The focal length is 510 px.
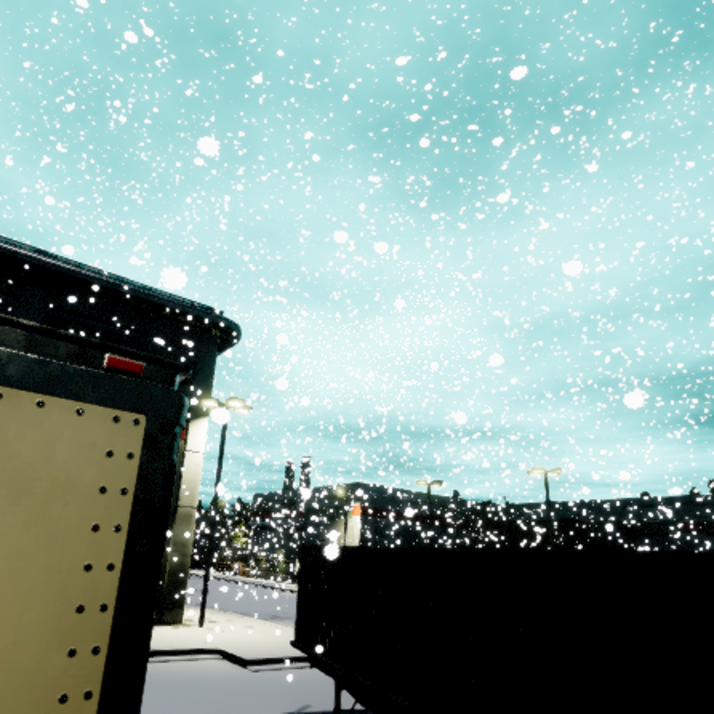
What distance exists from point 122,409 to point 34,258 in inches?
880

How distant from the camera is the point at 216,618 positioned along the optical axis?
77.2 feet

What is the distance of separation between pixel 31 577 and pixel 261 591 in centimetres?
5041

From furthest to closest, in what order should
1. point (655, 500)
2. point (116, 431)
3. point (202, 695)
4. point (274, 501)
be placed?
point (274, 501) > point (655, 500) > point (202, 695) > point (116, 431)

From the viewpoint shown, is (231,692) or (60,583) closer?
(60,583)

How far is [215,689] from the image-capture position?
41.0ft

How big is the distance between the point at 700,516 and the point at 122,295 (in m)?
53.8

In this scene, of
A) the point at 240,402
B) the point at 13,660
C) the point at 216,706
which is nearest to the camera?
the point at 13,660

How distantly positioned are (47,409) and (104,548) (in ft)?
1.59

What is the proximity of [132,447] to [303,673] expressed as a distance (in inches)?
648

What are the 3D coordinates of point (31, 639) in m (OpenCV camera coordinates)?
(-0.95, 0.82, 1.35)

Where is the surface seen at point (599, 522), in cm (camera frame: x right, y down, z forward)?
(2168, 1531, 4865)

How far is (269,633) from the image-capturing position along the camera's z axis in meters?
20.5

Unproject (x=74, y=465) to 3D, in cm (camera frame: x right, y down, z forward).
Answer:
(-92, 35, 155)

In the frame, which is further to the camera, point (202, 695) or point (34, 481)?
point (202, 695)

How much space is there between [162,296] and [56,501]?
23454mm

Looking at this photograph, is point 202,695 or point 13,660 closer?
point 13,660

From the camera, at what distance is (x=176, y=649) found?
15.6 meters

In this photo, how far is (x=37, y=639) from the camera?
1360mm

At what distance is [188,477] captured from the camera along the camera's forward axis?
22671 millimetres

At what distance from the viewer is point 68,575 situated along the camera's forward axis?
1.45 m

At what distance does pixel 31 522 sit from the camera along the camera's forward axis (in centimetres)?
143

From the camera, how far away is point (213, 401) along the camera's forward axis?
924 inches
